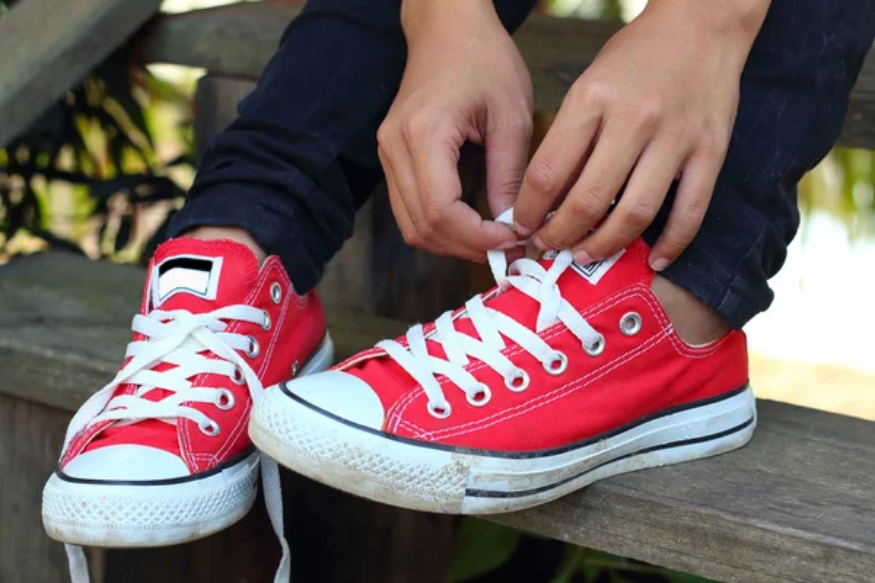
Prompt: how about the red sneaker seen at (516, 394), is it farther than 40 centimetres from the camera
Response: Yes.

Prompt: please estimate depth for the spot at pixel (645, 455)
In cm, please.
Response: About 95.2 centimetres.

Prompt: Depth reading at the white rubber toe cap seen at (127, 464), in cm?
Response: About 90.7 centimetres.

